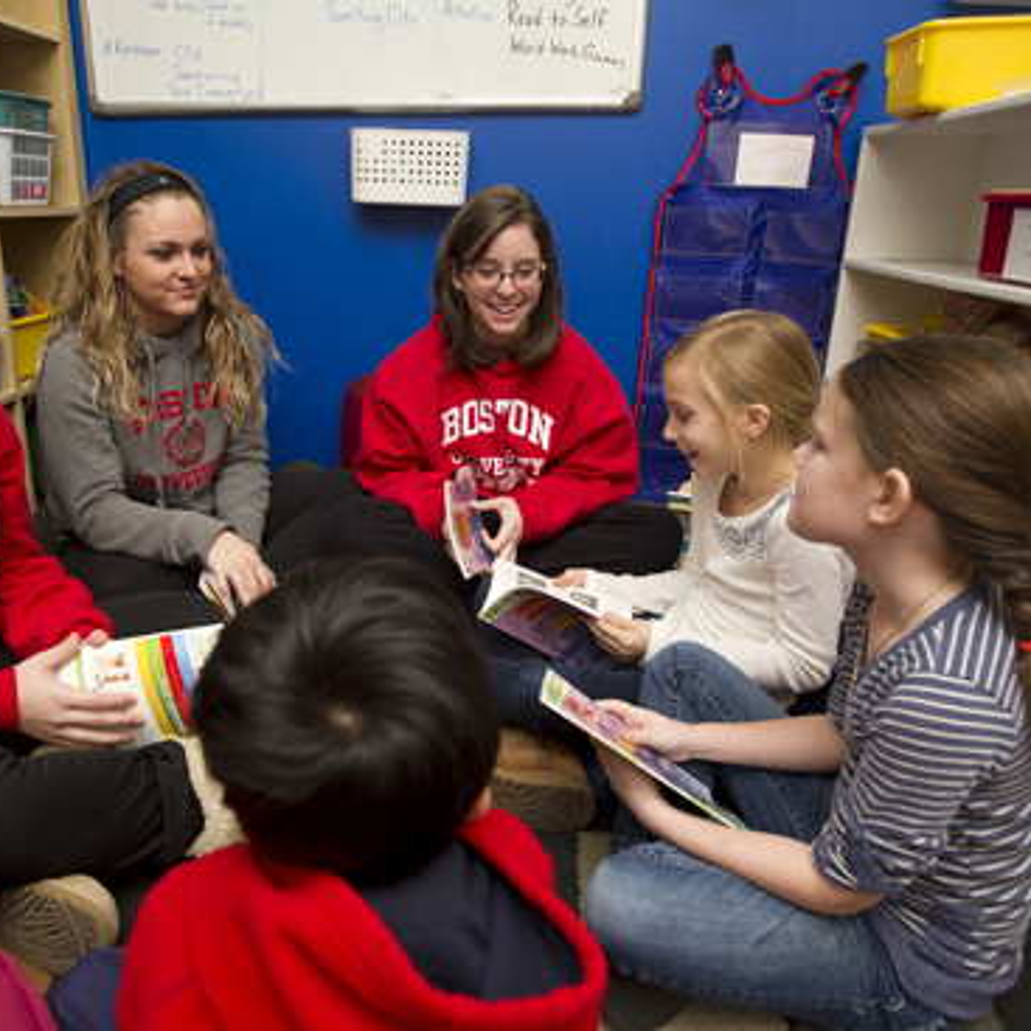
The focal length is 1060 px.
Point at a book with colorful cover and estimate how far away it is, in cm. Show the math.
Position in the image: (630, 751)
Edges: (543, 684), (745, 830)
Size in pixels = √((745 − 543)² + (830 − 684)²) = 249 px
Physical size ≈ 24.9 cm
Distance from the camera = focal length × physical size ÷ size in pixels = 1060 × 24.9 ÷ 249 = 106.0 cm
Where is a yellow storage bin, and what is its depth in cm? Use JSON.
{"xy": [987, 54], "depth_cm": 163.6}
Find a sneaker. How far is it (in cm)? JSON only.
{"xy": [46, 920], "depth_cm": 109.0}
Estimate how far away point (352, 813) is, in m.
0.674
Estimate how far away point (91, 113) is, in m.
2.209
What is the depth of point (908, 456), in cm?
87.8
